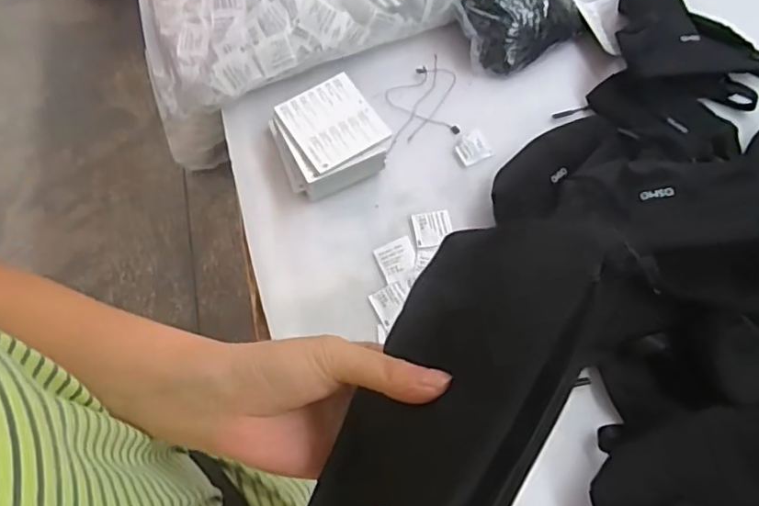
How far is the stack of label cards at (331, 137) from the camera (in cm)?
64.8
